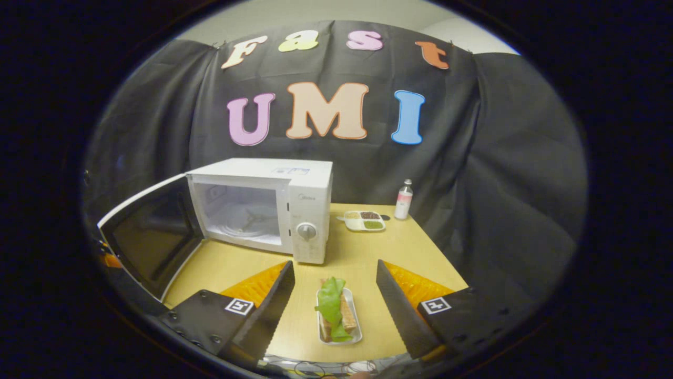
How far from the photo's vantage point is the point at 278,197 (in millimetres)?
386

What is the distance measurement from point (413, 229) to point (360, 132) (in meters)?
0.546

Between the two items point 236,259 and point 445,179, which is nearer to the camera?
point 236,259

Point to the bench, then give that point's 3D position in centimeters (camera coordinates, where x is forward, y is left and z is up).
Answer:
(399, 252), at (50.3, -21.0, -22.8)

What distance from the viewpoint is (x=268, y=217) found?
1.860 ft

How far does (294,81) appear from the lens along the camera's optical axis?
62.1cm

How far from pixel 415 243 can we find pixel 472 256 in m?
0.464

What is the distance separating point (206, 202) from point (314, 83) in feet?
2.401

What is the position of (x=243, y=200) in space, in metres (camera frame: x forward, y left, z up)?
(0.638, 0.402, -0.038)

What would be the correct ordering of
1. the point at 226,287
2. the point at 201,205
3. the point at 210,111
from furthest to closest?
the point at 210,111
the point at 201,205
the point at 226,287

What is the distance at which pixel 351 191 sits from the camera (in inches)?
33.01

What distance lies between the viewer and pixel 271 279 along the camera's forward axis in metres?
0.104

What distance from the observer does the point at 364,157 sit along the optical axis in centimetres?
77.4

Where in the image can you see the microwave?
(273, 208)

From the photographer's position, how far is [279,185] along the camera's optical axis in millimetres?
374

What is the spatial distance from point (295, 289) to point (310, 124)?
0.736 m

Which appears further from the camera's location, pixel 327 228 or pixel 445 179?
pixel 445 179

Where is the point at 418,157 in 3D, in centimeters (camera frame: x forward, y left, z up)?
(75.0, -40.4, 20.3)

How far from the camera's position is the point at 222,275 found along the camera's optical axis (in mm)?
324
